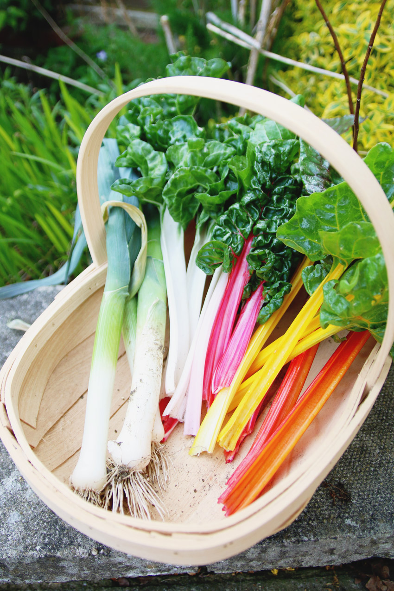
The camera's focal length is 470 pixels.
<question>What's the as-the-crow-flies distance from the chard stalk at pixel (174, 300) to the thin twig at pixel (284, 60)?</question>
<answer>Roughly 47.6 centimeters in a straight line.</answer>
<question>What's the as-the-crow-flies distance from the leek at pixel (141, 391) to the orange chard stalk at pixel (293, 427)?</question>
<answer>Roughly 15.9 centimeters in a straight line.</answer>
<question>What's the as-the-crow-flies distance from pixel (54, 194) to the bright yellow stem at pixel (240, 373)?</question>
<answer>Roughly 44.7 centimeters in a straight line.</answer>
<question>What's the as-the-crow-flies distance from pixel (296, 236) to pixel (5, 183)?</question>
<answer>Roughly 52.6 centimeters in a straight line.</answer>
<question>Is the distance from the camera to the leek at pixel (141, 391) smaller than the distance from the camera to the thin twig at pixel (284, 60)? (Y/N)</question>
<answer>Y</answer>
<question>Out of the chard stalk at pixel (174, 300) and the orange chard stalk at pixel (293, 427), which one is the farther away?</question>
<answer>The chard stalk is deeper.</answer>
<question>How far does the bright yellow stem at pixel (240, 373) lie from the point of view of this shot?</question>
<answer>Roughly 50.3 centimeters.</answer>
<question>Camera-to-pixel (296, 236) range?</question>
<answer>Pixel (296, 236) sits about 46.0 centimeters away.</answer>
